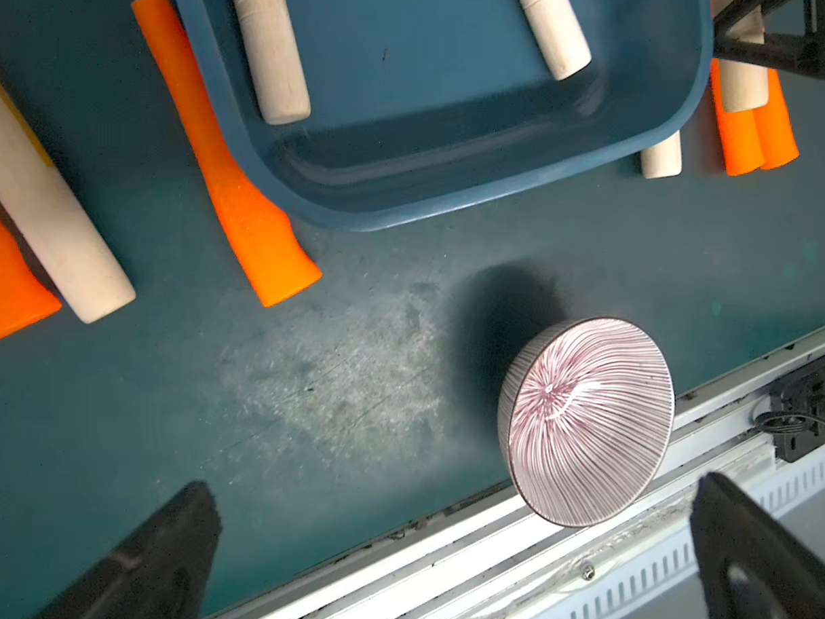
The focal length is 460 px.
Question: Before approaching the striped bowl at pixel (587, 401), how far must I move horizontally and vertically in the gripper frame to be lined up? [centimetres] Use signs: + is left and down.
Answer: -9.8, +12.6

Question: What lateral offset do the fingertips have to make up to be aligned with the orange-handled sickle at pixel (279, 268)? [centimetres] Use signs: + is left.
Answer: +7.9

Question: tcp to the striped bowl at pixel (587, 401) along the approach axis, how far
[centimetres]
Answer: 16.7

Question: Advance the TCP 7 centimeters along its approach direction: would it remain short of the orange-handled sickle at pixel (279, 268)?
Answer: Yes

